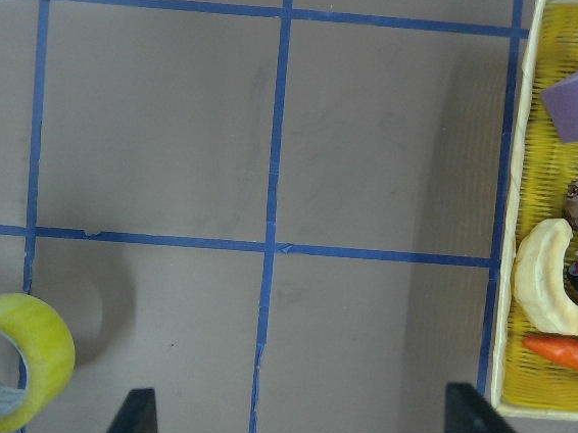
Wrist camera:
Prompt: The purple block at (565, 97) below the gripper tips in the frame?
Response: No.

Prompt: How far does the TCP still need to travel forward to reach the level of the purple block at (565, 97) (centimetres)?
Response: Around 30.2 cm.

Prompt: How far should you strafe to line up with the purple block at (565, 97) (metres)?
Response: 0.269 m to the right.

